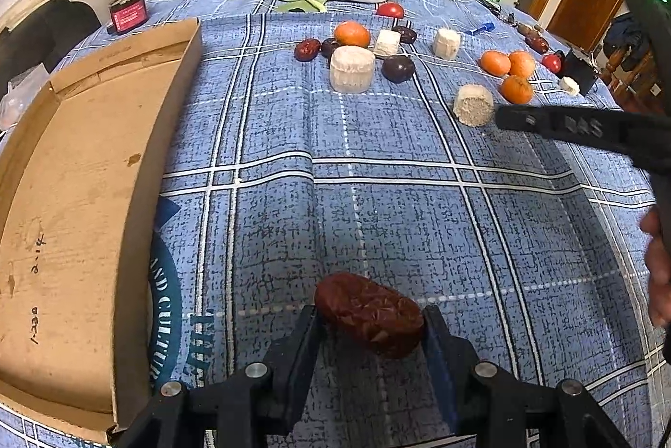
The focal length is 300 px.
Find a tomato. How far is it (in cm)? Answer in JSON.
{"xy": [395, 10], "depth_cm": 27.6}
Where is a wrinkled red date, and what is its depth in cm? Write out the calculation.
Pixel: (371, 312)
Opposite edges: (319, 283), (419, 341)
Apparent span = √((419 - 319)² + (341 - 283)²) = 116 px
Real span ≈ 4.5 cm
Depth = focal length × real span / apparent span = 300 × 4.5 / 116 = 11.6 cm
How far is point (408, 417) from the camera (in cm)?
11.2
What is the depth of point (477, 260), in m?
0.156
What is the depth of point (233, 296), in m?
0.124
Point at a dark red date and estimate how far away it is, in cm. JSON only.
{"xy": [306, 49], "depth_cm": 20.9}
